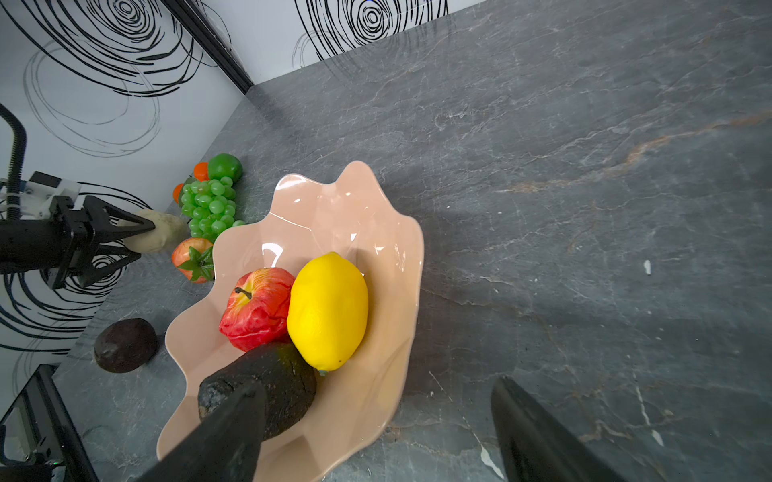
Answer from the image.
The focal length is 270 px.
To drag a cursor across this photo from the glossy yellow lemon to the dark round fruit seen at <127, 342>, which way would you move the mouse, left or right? left
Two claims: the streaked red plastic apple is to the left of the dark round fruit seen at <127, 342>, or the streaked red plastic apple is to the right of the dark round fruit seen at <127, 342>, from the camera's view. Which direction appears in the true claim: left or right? right
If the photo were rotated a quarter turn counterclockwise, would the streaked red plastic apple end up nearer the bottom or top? bottom
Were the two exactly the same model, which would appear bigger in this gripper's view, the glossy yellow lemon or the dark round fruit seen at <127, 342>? the glossy yellow lemon
